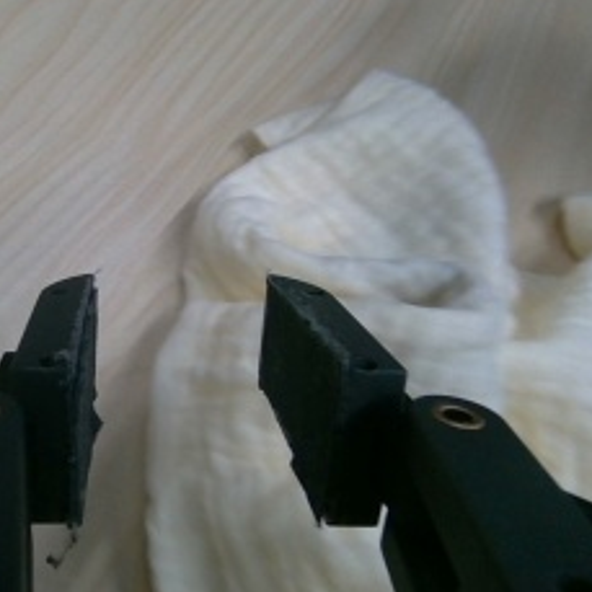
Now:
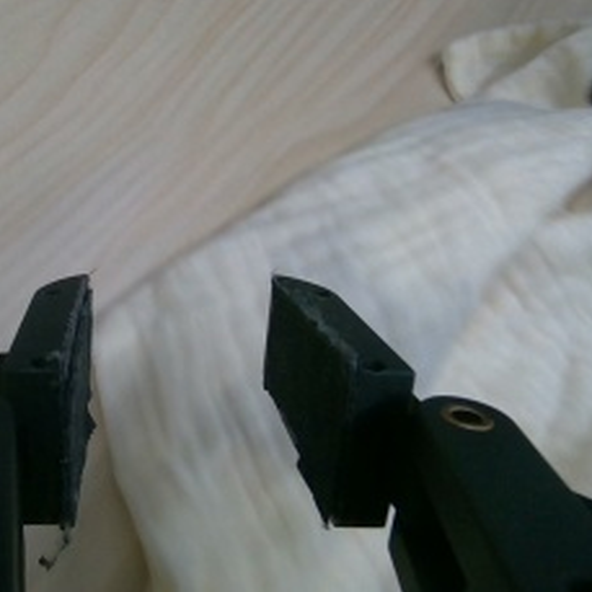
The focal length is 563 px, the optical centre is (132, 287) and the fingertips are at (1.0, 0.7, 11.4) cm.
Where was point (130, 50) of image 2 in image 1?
[74, 60]
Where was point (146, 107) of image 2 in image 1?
[92, 116]
